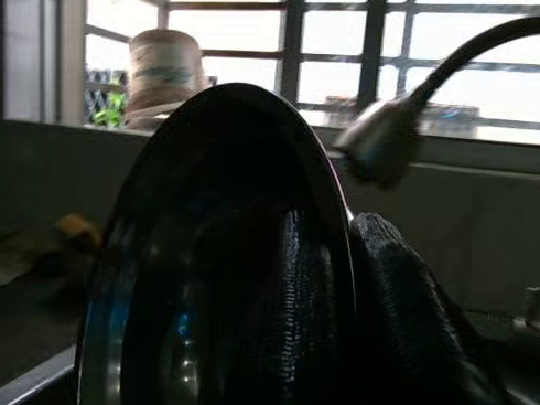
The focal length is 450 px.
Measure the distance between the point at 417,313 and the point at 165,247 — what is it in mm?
154

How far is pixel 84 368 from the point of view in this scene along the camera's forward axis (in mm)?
185

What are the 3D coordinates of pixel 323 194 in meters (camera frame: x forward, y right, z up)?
(0.092, 0.011, 0.002)

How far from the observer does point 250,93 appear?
138 mm

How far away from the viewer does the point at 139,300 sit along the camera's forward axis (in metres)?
0.202

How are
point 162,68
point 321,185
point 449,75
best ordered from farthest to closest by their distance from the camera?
1. point 162,68
2. point 449,75
3. point 321,185

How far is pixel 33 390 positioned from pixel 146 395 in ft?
0.754

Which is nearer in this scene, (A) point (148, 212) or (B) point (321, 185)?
(B) point (321, 185)

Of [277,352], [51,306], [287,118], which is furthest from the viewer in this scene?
[51,306]

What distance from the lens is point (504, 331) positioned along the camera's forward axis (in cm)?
40.9

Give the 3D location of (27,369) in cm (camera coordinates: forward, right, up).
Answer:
(38.9, -20.4, -14.0)

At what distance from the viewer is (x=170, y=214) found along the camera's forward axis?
20.0 centimetres

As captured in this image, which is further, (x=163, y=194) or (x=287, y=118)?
(x=163, y=194)

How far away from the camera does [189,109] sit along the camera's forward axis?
0.163 metres

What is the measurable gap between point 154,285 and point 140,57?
2.334 feet

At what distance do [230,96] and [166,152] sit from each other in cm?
4.5

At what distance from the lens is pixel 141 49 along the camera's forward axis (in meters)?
0.814

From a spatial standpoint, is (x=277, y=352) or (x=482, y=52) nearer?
(x=277, y=352)

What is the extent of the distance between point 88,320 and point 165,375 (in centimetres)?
4.0

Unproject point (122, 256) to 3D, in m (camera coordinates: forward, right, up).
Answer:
(0.199, -0.064, -0.023)

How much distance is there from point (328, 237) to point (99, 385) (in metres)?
0.145

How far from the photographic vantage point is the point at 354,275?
80 millimetres

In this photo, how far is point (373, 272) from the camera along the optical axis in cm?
7.5
